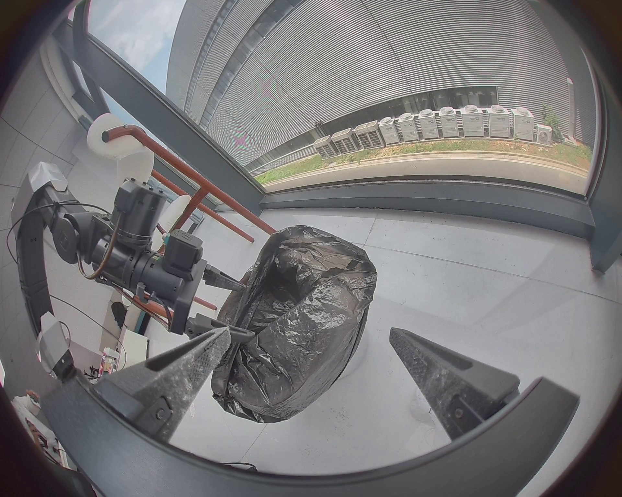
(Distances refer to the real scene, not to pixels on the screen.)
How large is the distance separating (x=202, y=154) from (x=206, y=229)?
1.480m

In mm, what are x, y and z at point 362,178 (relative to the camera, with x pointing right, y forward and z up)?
(183, 553, 250)

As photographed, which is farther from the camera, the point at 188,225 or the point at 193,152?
the point at 188,225

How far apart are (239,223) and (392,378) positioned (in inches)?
50.37

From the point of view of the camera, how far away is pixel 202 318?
15.4cm

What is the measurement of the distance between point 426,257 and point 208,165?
3.514 feet

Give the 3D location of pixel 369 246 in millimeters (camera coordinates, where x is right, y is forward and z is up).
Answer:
(171, 470, 8)

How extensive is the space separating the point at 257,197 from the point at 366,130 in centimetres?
79.1

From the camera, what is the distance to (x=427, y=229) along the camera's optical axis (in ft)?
1.269

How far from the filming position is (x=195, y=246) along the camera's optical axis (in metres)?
0.160

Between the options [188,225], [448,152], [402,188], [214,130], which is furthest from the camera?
[188,225]

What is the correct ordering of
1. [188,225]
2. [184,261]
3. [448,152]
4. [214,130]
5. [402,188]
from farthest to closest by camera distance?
[188,225]
[214,130]
[402,188]
[448,152]
[184,261]

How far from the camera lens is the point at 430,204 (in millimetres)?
383

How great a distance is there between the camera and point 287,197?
32.97 inches

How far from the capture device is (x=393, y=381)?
0.263m

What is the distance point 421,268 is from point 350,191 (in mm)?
355

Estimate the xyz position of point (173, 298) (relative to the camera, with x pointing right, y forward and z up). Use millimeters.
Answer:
(-153, 151, -54)

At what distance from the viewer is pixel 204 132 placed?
710mm

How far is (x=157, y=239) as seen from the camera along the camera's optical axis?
33.3 cm

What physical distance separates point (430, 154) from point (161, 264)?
602mm

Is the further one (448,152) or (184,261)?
(448,152)

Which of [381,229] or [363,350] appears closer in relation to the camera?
[363,350]

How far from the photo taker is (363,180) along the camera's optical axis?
21.88 inches
